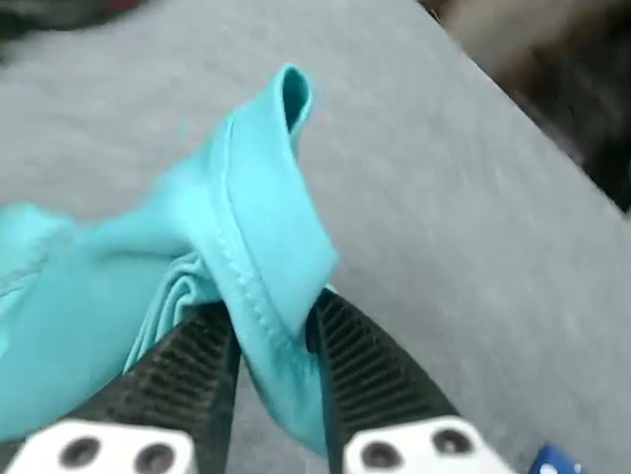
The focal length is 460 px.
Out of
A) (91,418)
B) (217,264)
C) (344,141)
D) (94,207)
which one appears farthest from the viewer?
(344,141)

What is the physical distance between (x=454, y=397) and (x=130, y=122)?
0.290m

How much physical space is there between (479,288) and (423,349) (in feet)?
0.202

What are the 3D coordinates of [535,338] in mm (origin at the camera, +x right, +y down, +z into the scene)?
(158, 73, 335)

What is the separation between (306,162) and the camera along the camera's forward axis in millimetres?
331

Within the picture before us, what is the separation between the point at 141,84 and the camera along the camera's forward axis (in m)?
0.321

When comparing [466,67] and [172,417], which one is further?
[466,67]

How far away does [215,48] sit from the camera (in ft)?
1.108

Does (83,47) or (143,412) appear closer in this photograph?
(143,412)

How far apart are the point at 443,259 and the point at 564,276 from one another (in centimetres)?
9.7

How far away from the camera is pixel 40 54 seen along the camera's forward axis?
314mm

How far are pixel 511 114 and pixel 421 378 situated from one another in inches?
13.09

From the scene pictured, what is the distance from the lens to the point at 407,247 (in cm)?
33.1

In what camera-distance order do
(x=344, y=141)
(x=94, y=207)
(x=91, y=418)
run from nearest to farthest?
(x=91, y=418) < (x=94, y=207) < (x=344, y=141)

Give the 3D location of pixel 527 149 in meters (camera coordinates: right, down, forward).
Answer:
(0.168, -0.069, 0.366)

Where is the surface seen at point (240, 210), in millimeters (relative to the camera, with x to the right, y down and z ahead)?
(-19, -7, 112)

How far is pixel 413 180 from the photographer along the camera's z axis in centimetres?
34.3

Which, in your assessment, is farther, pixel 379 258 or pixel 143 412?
pixel 379 258

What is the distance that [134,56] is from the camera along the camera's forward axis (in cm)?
32.6

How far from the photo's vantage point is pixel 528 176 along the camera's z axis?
361mm

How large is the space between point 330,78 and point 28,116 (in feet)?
0.695

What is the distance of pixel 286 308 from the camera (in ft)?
0.374

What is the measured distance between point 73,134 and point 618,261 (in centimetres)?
41.0
